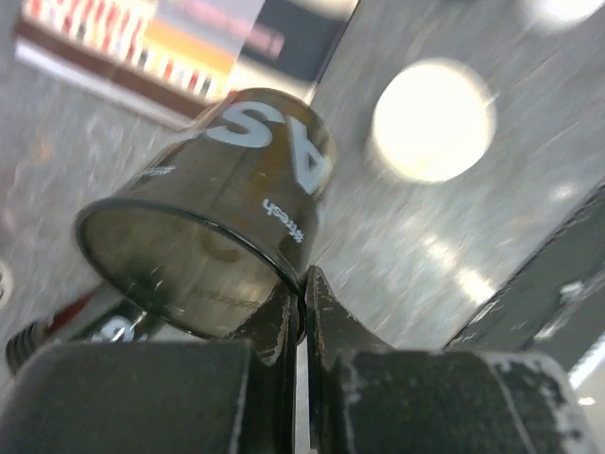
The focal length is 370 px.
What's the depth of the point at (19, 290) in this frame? Approx. 14.7 inches
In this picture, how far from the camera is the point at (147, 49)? Approx. 15.0 inches
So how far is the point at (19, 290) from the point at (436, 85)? Approx. 17.3 inches
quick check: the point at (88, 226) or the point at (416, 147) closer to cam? The point at (88, 226)
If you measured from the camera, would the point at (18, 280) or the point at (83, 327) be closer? The point at (83, 327)
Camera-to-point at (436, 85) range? Approx. 11.2 inches
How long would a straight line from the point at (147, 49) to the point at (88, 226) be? Approx. 12.9 inches
